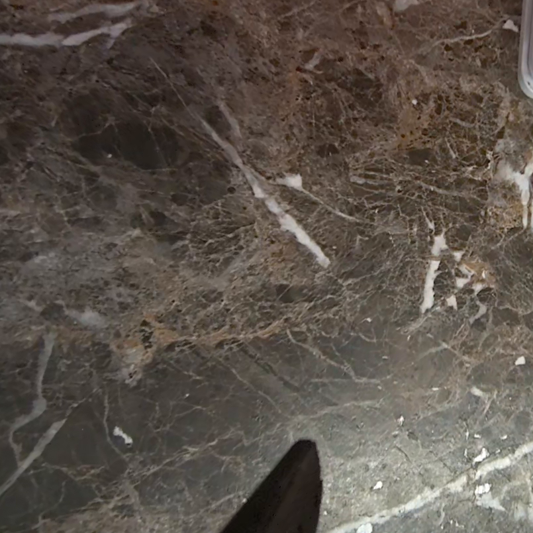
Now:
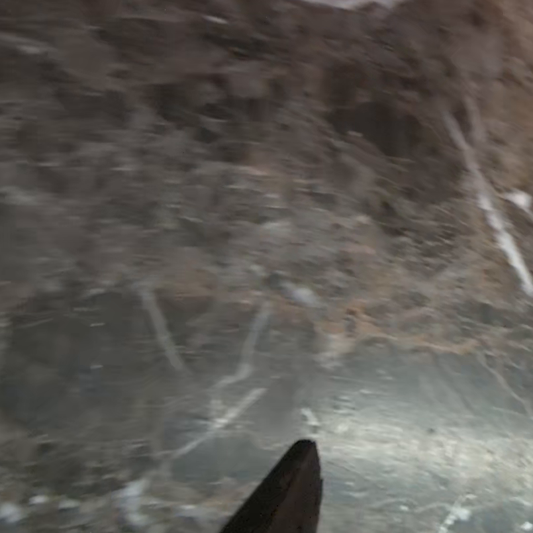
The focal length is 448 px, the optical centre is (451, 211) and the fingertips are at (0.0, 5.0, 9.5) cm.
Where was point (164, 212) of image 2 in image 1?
out of view
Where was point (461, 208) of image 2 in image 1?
[236, 201]
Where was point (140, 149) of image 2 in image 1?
out of view
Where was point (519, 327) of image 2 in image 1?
[322, 298]
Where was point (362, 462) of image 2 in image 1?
[189, 466]
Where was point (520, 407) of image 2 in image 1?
[342, 373]
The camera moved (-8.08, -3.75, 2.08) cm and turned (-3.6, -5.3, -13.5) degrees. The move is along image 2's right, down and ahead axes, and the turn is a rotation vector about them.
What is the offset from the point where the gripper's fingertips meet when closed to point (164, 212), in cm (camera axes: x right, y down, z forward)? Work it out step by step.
In image 1: out of view, so can't triangulate
Depth by eye ≈ 17.3 cm
Right of the camera = (x - centre x) * depth / focal length = (164 - 451) * 17.3 / 448 = -11.1 cm
Down from the camera = (y - centre y) * depth / focal length = (212 - 211) * 17.3 / 448 = 0.0 cm
From the fingertips = (right, down, depth) - fingertips = (-11.1, 0.0, 17.3) - (0.0, 5.0, 9.5) = (-11.1, -5.0, 7.8) cm
Between the fingers? no
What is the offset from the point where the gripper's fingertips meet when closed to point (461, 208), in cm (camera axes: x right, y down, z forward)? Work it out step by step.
In image 1: (236, 201)
Lens distortion: small
Corrected for the turn = (236, 201) rotated by (3.6, 5.3, 13.5) degrees = (295, 130)
Parallax in x = 295 - 461 = -166 px
Pixels from centre = 295 - 451 = -156 px
Depth = (focal length * move right - pixels from centre * move ahead) / parallax = (448 * (-8.08) - (-156) * 2.08) / (-166) = (-3619.84 - (-324.48)) / (-166) = -3295.36 / (-166) = 19.9 cm
Right of the camera = (x - centre x) * depth / focal length = (461 - 451) * 19.9 / 448 = 0.4 cm
Down from the camera = (y - centre y) * depth / focal length = (208 - 211) * 19.9 / 448 = -0.1 cm
From the fingertips = (right, down, depth) - fingertips = (0.4, -0.1, 19.9) - (0.0, 5.0, 9.5) = (0.4, -5.1, 10.4) cm
Between the fingers? no
